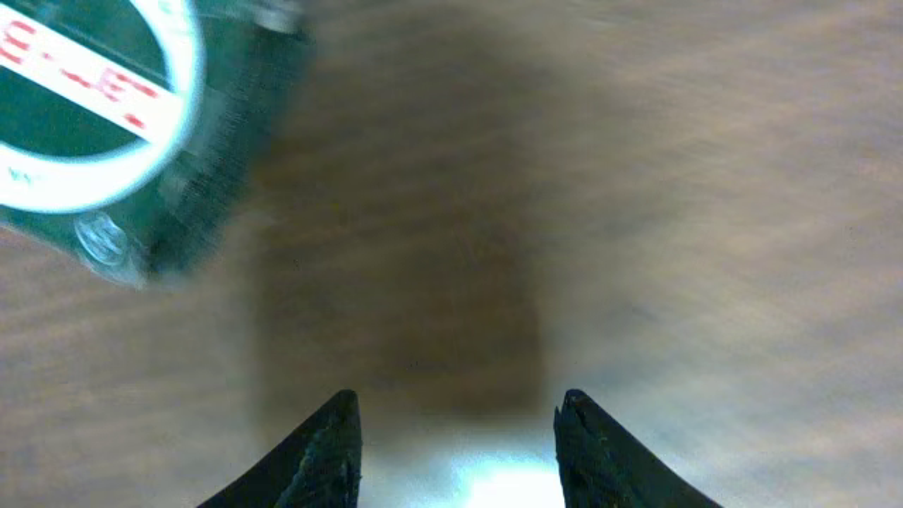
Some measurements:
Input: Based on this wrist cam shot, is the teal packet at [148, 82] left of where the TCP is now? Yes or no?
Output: yes
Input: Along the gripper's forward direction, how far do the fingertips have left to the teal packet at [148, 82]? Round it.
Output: 0.04 metres
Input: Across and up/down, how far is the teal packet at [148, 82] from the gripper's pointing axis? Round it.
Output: 0.07 metres to the left, 0.06 metres up
